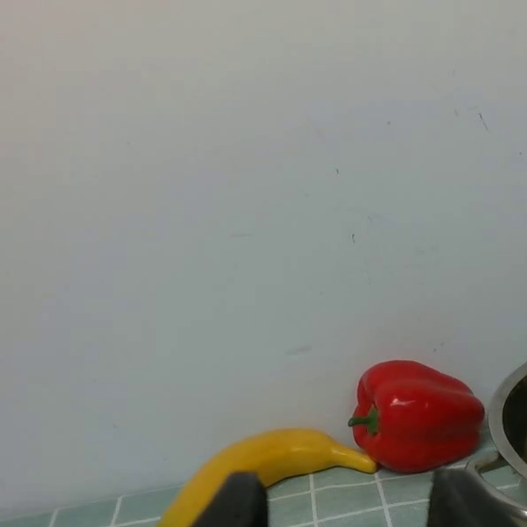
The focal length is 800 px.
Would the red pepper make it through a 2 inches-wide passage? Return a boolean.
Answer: False
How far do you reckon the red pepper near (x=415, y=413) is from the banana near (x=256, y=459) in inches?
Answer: Best guess: 5.0 inches.
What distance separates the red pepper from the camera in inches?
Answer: It's about 22.4 inches away.
